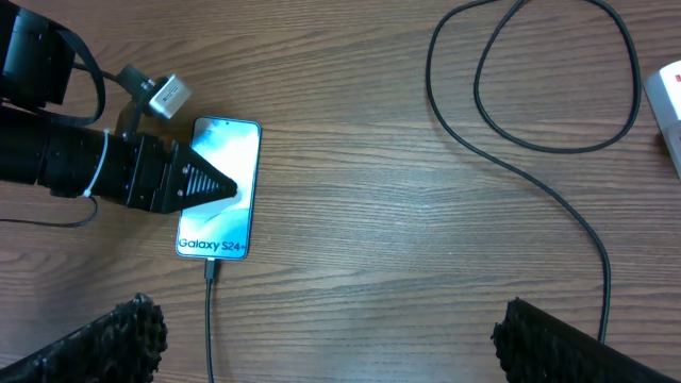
The camera is separated from the surface at <125, 121> by 32.2 cm.
The z-distance from the camera to the surface at <597, 106> is 36.4 cm.
By my estimate, the surface at <348, 17> is 42.1 cm from the camera.
Seen from the camera, of the surface at <645, 201> and the surface at <154, 61> the further one is the surface at <154, 61>.
As the crow flies, the surface at <610, 244> to the surface at <154, 61> is 57.4 cm.
